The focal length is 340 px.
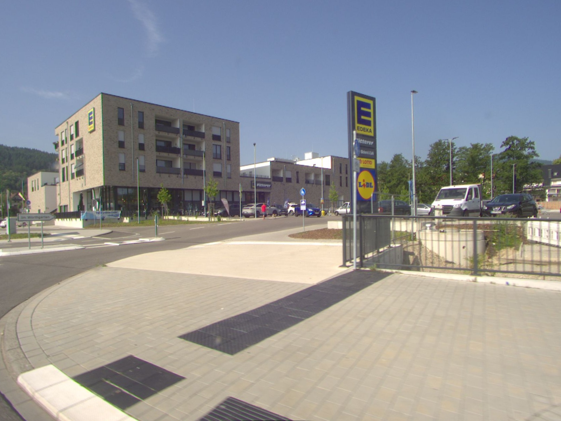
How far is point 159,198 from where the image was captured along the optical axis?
44.0 m

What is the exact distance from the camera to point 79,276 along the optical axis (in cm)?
841

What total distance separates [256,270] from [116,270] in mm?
3936

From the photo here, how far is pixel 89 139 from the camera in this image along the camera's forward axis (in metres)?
50.8

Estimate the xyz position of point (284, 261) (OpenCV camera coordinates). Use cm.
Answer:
(12, 149, 1036)

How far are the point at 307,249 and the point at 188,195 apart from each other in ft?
156

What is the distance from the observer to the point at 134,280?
754 centimetres

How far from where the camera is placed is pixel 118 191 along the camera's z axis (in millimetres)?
49531

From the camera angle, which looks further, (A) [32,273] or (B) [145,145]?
(B) [145,145]

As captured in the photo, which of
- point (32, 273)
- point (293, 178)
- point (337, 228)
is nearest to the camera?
point (32, 273)

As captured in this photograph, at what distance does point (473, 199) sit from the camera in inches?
867

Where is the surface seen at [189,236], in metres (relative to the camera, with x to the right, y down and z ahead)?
(-6.71, 1.82, 25.12)

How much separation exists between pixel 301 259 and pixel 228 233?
50.8 ft

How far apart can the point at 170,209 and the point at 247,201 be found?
75.2 feet

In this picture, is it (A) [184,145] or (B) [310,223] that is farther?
(A) [184,145]

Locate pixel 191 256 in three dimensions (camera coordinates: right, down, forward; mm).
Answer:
(-3247, 1603, 12387)

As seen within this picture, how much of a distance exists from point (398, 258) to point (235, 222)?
75.0 ft

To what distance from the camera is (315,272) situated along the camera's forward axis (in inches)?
329

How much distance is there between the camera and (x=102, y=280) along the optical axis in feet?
25.6

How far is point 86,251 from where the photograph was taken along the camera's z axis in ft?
55.4

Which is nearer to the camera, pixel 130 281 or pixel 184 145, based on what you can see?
pixel 130 281

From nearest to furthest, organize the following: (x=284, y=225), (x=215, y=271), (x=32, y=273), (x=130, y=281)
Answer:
1. (x=130, y=281)
2. (x=215, y=271)
3. (x=32, y=273)
4. (x=284, y=225)

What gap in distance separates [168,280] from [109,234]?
25.7 metres
